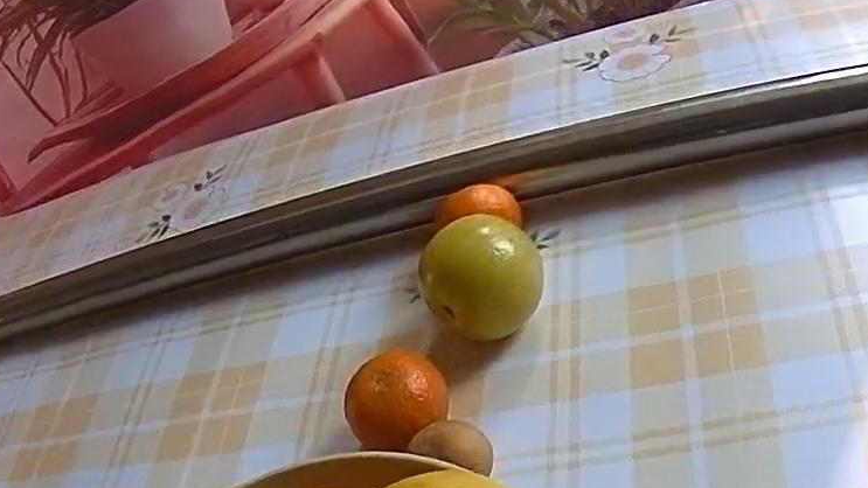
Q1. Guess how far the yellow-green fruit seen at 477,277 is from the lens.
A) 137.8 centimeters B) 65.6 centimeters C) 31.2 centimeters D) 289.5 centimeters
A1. C

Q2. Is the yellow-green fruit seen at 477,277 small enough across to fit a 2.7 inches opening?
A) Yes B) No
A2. A

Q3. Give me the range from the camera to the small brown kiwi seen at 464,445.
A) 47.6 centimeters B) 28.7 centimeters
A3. B

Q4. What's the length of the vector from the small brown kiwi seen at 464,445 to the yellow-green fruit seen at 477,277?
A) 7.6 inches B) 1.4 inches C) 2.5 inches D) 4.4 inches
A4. C

